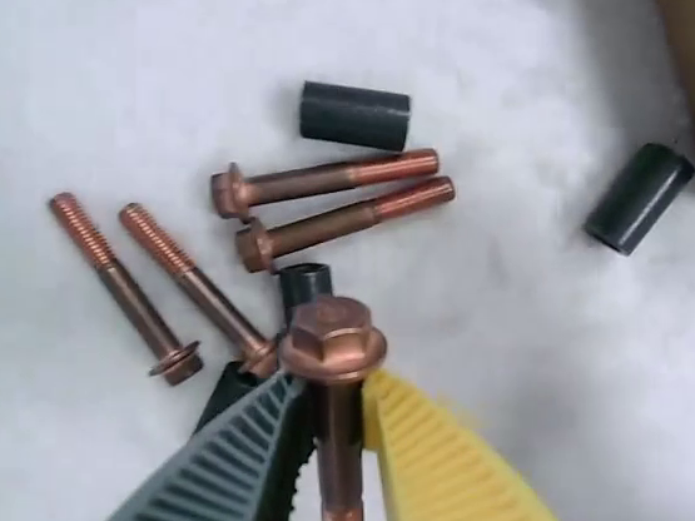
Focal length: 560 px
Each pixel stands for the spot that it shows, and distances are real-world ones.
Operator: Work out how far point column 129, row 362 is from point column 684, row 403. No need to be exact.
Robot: about 21 centimetres
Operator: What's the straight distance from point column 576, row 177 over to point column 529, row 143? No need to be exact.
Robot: about 2 centimetres
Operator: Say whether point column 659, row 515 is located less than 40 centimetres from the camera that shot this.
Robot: yep
